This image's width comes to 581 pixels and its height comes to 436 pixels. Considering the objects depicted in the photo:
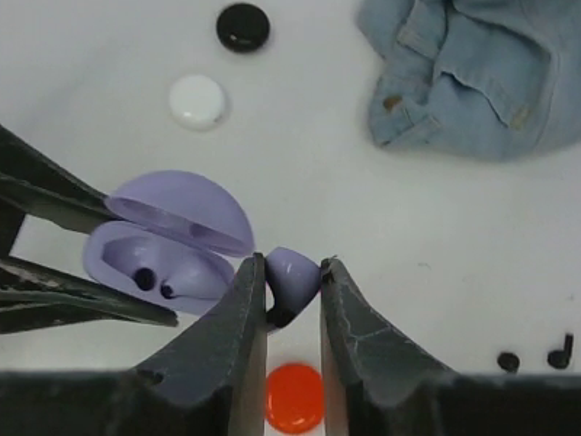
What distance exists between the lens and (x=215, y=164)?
472 mm

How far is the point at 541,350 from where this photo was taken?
0.44 m

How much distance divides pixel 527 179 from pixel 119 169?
0.35 m

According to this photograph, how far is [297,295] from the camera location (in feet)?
0.45

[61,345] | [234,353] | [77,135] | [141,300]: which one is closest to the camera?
[234,353]

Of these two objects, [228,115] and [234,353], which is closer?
[234,353]

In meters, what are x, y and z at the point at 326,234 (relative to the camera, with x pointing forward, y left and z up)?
(0.459, -0.029, -0.013)

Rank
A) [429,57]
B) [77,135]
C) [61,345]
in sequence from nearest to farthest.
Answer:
1. [61,345]
2. [77,135]
3. [429,57]

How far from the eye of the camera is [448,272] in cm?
45.7

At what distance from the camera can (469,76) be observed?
0.46 m

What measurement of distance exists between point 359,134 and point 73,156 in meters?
0.24

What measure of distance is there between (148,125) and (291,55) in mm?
144

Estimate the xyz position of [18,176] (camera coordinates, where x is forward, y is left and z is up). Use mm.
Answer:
(176, 84, 13)

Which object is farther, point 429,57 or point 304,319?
point 429,57

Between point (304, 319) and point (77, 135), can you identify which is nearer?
point (304, 319)

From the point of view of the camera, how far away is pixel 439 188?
48.2 cm

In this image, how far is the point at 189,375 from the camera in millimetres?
76

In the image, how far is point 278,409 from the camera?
396 millimetres

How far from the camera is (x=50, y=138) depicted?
18.39 inches

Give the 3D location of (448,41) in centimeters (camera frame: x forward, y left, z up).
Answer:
(50.6, -14.3, 16.0)

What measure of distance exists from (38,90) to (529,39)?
422 mm

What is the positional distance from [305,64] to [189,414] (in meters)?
0.49

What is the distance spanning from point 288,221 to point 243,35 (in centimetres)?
17.3
